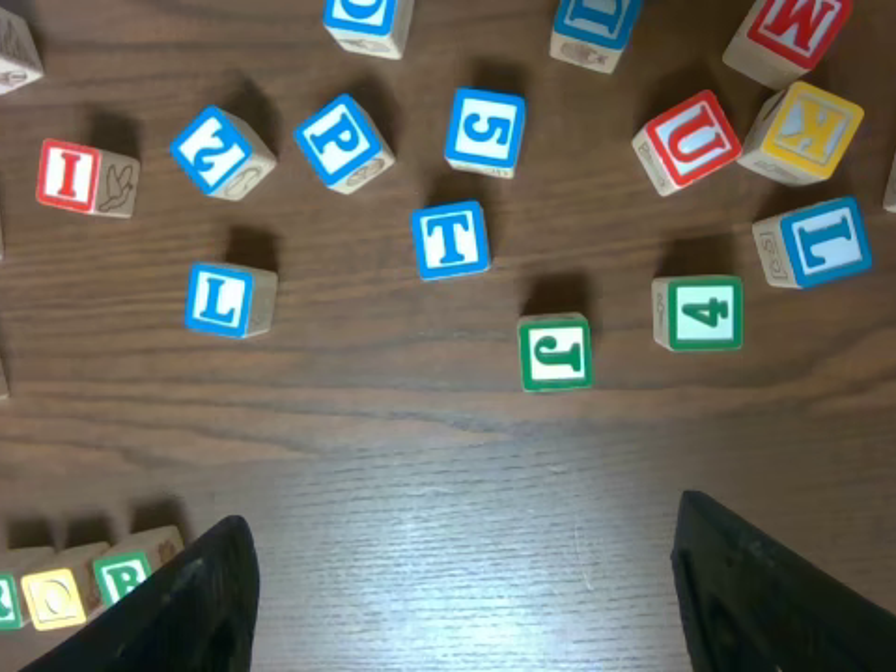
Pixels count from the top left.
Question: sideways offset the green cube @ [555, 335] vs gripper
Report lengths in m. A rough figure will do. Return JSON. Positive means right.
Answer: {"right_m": 0.04}

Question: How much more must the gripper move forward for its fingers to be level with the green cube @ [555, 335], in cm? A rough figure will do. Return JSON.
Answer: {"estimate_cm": 16}

